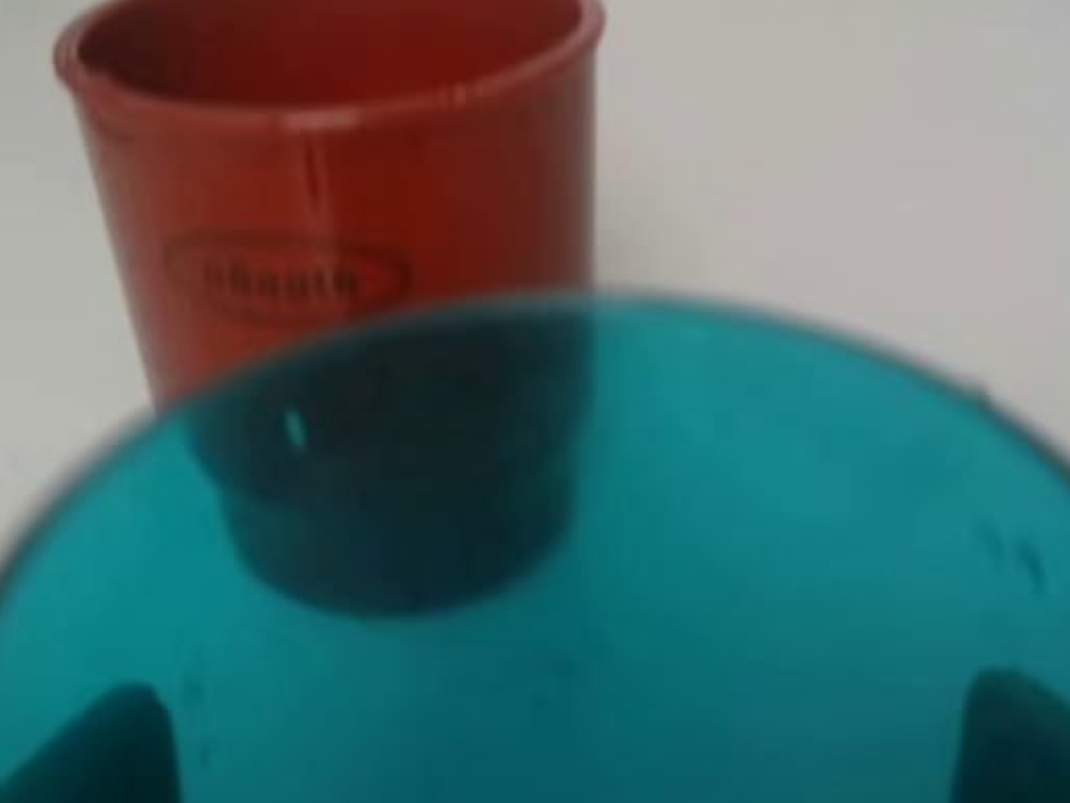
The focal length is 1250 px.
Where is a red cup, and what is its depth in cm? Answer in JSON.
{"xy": [336, 137], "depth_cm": 16.1}
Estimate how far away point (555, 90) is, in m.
0.177
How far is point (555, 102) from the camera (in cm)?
17.8
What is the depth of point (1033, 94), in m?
0.396
